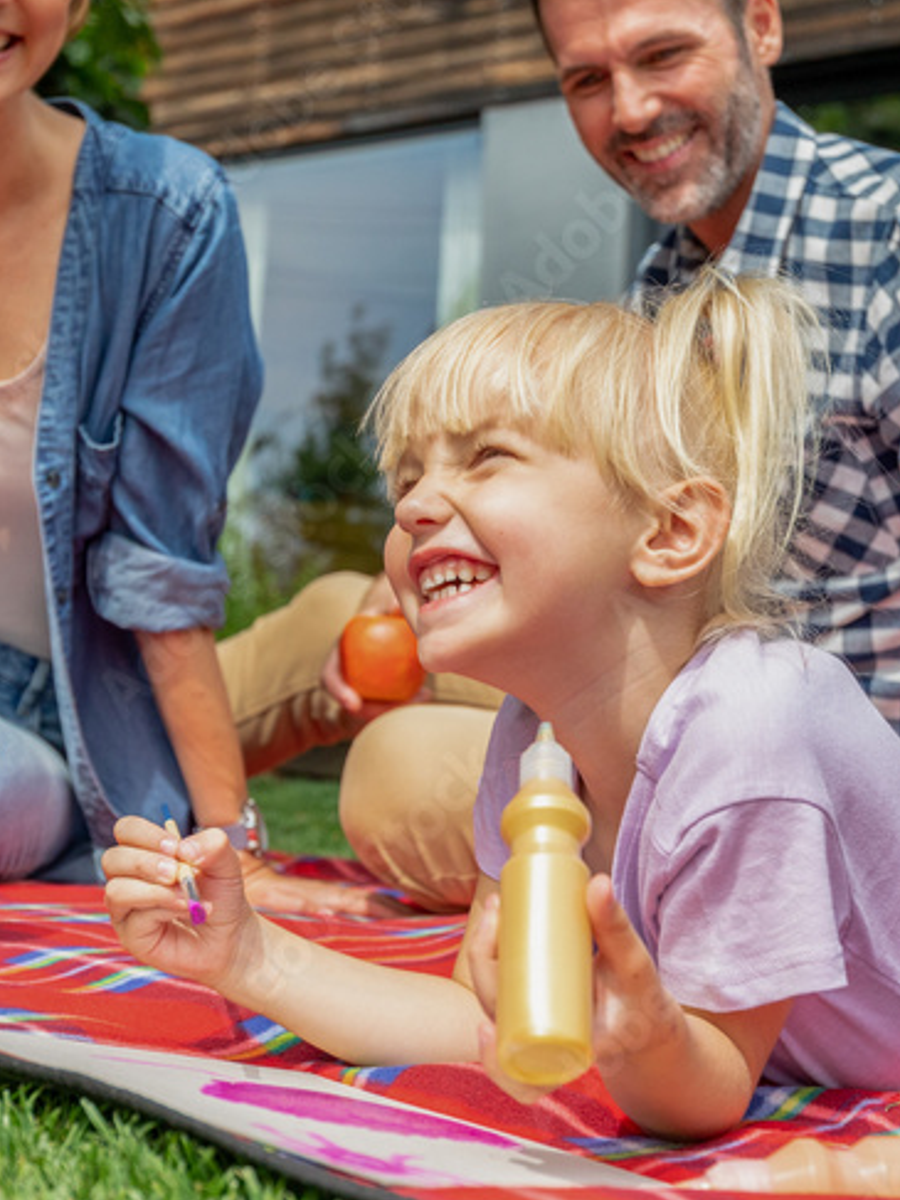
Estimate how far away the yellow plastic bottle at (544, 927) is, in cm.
118.4
